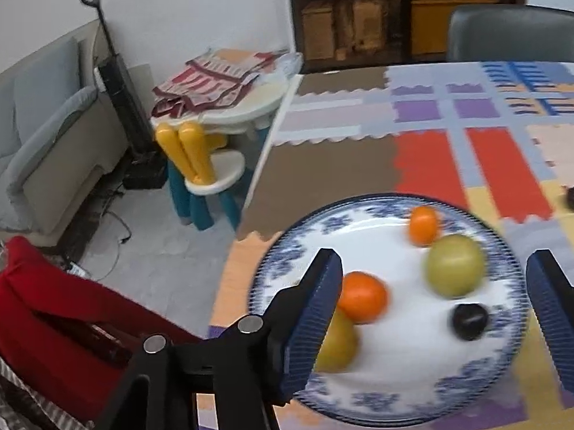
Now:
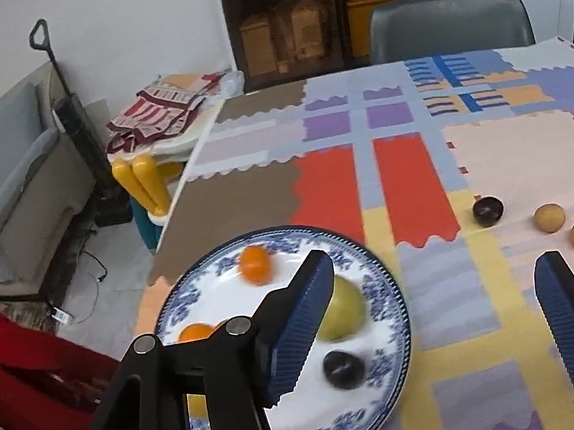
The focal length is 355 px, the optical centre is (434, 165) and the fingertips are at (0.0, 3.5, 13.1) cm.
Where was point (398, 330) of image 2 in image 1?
[514, 289]
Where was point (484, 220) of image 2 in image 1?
out of view
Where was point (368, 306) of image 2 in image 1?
[484, 268]
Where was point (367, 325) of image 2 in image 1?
[484, 284]
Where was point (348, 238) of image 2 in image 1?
[460, 208]
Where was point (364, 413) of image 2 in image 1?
[488, 361]
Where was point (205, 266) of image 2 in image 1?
[310, 224]
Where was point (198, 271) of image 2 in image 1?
[301, 229]
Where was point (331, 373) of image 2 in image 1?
[462, 323]
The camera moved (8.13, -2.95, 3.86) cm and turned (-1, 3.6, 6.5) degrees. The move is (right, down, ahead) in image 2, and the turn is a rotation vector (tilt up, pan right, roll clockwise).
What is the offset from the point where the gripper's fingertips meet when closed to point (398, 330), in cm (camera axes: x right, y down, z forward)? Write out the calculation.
In image 1: (514, 289)
Lens distortion: too large to triangulate
Depth ≈ 22.4 cm
Right of the camera ≈ -2.5 cm
Down from the camera ≈ 11.3 cm
From the fingertips = (right, down, depth) − fingertips = (-2.5, 11.3, 22.4) − (0.0, 3.5, 13.1) = (-2.5, 7.8, 9.3) cm
Between the fingers? no
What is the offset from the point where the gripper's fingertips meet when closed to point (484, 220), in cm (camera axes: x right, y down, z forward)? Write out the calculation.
In image 1: out of view, so can't triangulate
Depth ≈ 30.9 cm
Right of the camera = (x − centre x) × depth / focal length = (484 − 434) × 30.9 / 355 = 4.4 cm
Down from the camera = (y − centre y) × depth / focal length = (220 − 165) × 30.9 / 355 = 4.8 cm
From the fingertips = (right, down, depth) − fingertips = (4.4, 4.8, 30.9) − (0.0, 3.5, 13.1) = (4.4, 1.3, 17.8) cm
Between the fingers? no
